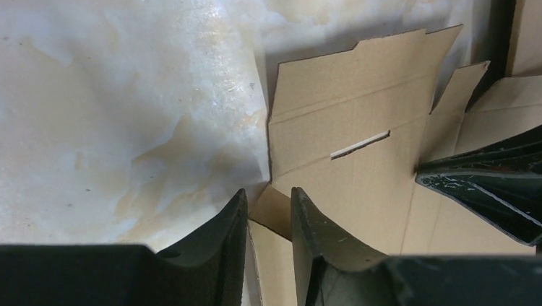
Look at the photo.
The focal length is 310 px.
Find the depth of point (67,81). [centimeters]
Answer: 10.0 centimetres
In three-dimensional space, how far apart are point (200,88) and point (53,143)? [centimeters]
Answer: 5.5 centimetres
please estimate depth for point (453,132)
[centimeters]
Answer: 23.6 centimetres
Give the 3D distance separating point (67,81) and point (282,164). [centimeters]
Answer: 10.0 centimetres
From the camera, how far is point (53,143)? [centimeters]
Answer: 10.5 centimetres
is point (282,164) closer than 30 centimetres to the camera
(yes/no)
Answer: Yes
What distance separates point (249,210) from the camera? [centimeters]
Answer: 16.6 centimetres
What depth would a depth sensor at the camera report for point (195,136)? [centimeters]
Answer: 13.2 centimetres
